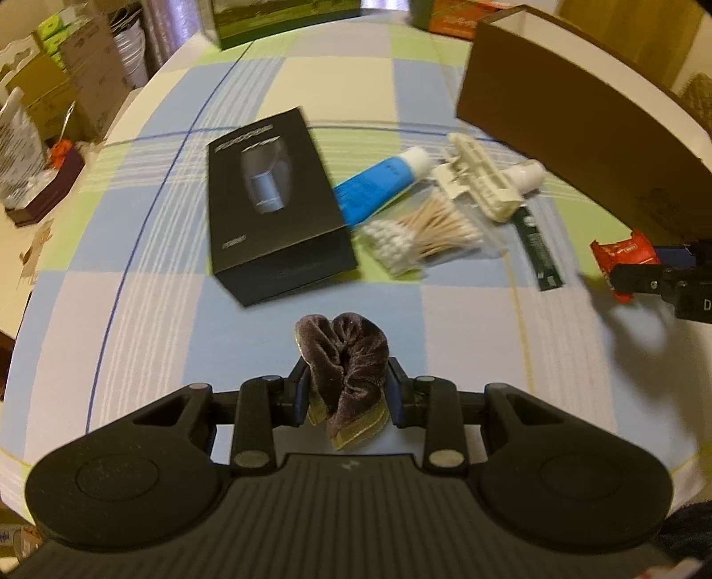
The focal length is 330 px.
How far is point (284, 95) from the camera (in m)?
0.328
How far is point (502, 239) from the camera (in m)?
0.240
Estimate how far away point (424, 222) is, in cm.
22.1
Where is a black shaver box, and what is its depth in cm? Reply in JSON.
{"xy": [273, 205], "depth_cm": 18.3}
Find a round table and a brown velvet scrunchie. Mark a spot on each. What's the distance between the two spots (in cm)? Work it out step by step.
Round table: at (147, 276), depth: about 21.7 cm
Brown velvet scrunchie: at (345, 356), depth: about 14.1 cm
Difference in the image plane: about 15.4 cm
Depth difference = 21.7 - 14.1 = 7.6 cm
Distance = sqrt(difference in the image plane^2 + depth difference^2) = sqrt(15.4^2 + 7.6^2) = 17.2 cm
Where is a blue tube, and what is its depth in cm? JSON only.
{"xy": [378, 185], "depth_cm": 23.5}
